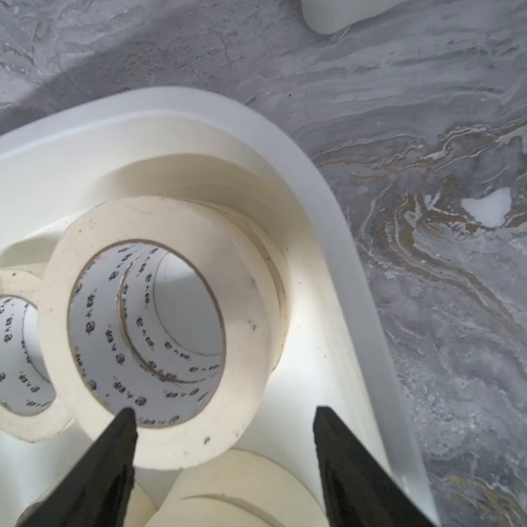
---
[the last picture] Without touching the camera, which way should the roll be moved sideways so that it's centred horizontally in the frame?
right
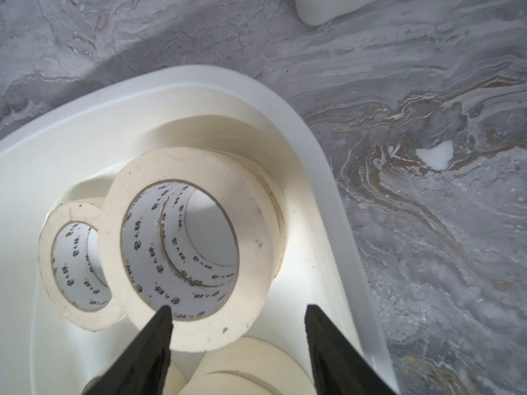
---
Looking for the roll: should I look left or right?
left
